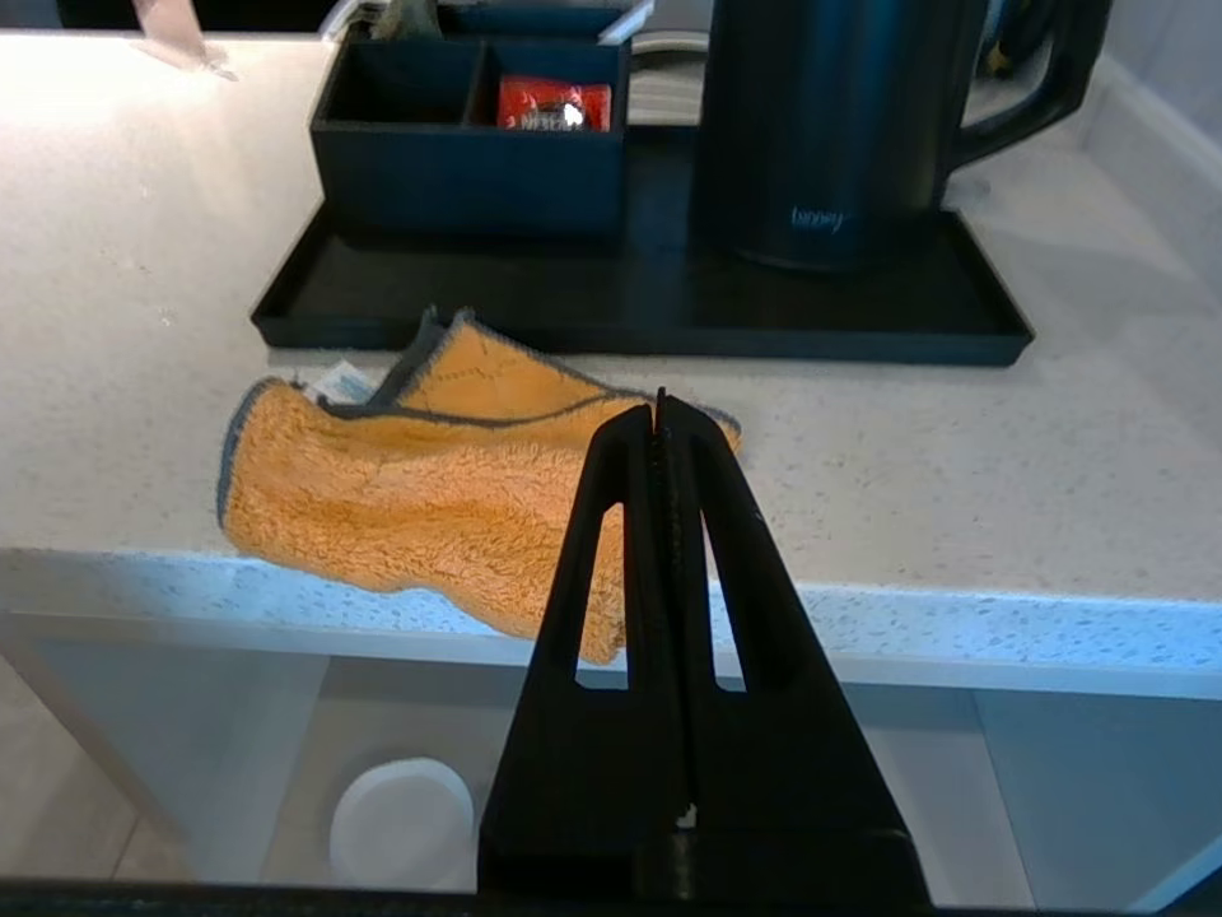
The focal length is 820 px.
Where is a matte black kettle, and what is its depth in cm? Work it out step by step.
Location: (826, 126)
Opposite edges: (698, 136), (1031, 136)
Span in pixels = 1031 - 698 = 333 px
Physical span ≈ 17.0 cm
Depth = focal length * physical span / span in pixels = 820 * 17.0 / 333 = 41.9 cm
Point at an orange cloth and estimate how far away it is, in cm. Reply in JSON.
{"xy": [407, 496], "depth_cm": 27.7}
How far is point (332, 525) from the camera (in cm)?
27.6
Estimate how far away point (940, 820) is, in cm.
60.9
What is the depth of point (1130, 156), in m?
0.51
